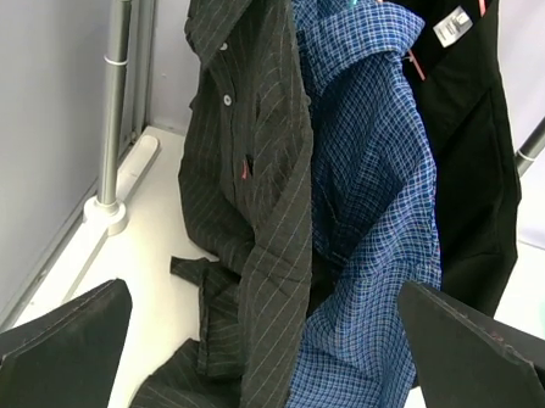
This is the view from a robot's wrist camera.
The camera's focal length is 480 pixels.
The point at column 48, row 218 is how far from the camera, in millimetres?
620

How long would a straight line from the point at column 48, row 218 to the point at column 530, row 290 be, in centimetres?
76.8

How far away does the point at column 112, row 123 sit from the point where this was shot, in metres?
0.549

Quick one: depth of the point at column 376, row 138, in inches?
15.2

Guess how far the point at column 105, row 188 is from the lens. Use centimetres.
62.1

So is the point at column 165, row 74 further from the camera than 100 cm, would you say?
No.

